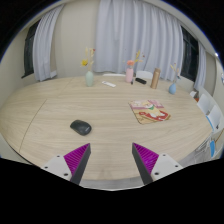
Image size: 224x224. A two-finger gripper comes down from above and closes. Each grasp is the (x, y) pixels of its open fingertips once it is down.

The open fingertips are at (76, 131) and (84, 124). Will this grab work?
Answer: No

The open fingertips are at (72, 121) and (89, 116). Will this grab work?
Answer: No

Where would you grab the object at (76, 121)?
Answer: [[73, 133], [93, 128]]

